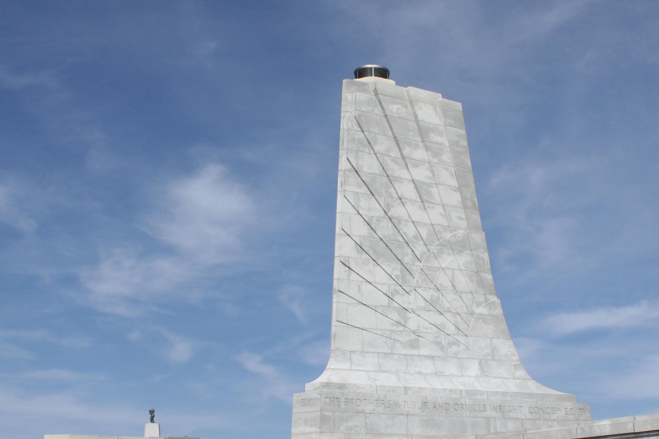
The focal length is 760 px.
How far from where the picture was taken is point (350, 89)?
1186 inches

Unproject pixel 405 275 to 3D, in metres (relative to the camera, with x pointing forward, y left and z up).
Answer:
(27.82, -2.81, -2.06)

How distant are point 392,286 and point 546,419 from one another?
7.14m

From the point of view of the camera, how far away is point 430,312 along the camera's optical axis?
89.9 ft

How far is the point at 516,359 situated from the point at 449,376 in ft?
10.4

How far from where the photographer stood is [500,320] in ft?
93.2

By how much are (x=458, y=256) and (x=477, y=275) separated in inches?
41.6

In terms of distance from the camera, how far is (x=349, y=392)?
23.9 metres

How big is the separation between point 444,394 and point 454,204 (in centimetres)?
804

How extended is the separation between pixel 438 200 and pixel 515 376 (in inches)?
289

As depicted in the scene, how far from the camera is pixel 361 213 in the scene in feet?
91.7

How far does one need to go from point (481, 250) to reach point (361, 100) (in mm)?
7510

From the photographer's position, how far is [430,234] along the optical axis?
2881 cm

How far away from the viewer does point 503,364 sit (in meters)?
27.4

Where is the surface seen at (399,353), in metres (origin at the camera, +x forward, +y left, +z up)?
(26.26, -2.46, -4.67)

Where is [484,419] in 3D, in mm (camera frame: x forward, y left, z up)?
(25216, -5256, -6754)

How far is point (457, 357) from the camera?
2692 cm

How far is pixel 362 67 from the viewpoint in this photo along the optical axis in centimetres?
3218
